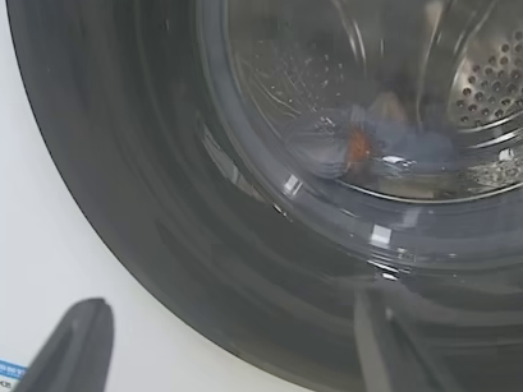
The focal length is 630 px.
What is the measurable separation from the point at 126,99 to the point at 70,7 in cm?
5.9

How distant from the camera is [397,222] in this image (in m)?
0.415

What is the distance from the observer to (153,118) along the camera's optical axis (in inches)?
14.27

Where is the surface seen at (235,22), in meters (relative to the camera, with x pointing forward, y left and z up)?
(0.358, 0.016, 0.099)

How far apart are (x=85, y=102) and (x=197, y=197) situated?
87 mm

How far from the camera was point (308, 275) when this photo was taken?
397mm

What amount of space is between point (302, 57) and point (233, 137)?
67 mm

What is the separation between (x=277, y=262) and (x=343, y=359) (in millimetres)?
77

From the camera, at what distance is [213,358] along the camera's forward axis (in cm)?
47.0

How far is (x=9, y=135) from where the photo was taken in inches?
15.61

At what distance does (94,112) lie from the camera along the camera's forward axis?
354 millimetres

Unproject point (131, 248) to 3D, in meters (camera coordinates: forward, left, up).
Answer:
(0.394, 0.085, -0.035)

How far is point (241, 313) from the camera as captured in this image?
407 mm

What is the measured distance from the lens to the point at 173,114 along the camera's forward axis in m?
0.366

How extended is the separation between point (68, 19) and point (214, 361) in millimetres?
274

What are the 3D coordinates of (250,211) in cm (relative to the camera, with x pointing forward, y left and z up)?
(39.3, 0.9, -1.2)

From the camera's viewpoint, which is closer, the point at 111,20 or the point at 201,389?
the point at 111,20

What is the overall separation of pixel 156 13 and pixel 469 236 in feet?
0.786

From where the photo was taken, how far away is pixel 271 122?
1.272 ft
